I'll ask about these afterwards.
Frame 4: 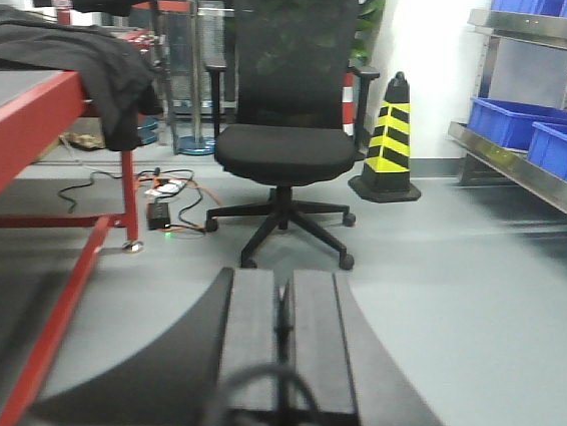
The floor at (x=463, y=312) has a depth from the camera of 1.65 meters.
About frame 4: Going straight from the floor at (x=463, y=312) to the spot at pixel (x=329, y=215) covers 0.81 meters.
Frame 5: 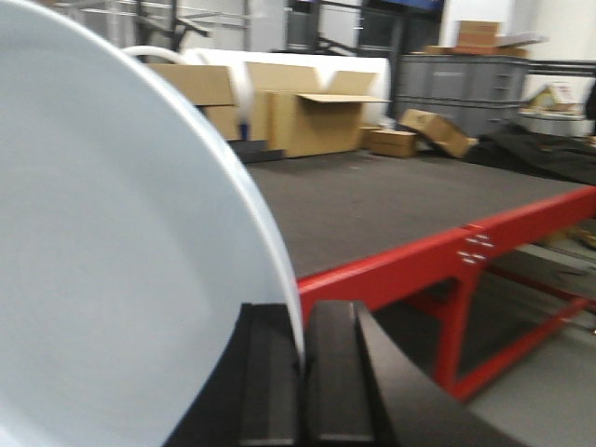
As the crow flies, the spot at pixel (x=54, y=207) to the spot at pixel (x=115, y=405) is 0.07 meters.
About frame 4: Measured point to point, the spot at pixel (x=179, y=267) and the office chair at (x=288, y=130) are 0.64 meters apart.
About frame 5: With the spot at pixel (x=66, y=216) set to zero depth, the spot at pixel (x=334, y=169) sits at 1.66 meters.
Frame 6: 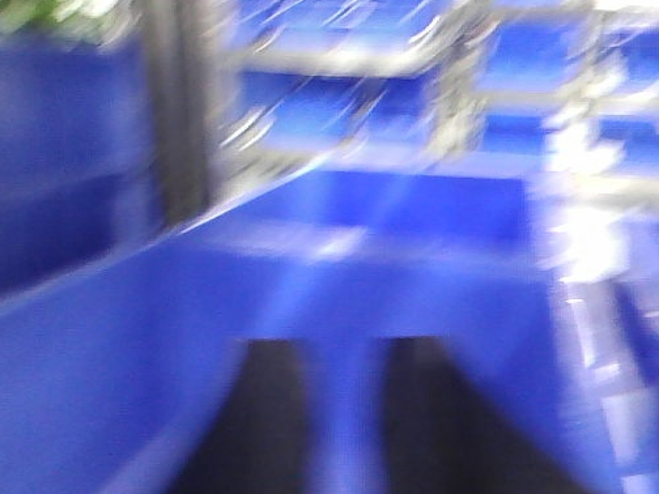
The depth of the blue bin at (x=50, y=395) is 0.45 meters.
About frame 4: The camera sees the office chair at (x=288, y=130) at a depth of 1.84 meters.
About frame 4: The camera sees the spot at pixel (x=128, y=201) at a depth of 1.81 meters.
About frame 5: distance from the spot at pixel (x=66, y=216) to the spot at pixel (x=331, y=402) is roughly 0.11 meters
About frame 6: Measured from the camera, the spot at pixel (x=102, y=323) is 0.50 meters away.
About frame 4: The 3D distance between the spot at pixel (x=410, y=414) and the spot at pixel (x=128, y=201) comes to 1.83 meters.
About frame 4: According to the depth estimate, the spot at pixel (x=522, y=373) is 1.39 meters from the camera.
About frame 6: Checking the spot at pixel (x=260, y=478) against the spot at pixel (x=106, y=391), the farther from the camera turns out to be the spot at pixel (x=106, y=391).
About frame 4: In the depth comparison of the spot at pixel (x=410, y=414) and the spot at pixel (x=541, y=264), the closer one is the spot at pixel (x=410, y=414).
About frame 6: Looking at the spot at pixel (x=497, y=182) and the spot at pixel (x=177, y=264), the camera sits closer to the spot at pixel (x=177, y=264).
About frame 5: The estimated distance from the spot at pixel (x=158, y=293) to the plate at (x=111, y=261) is 0.02 meters.
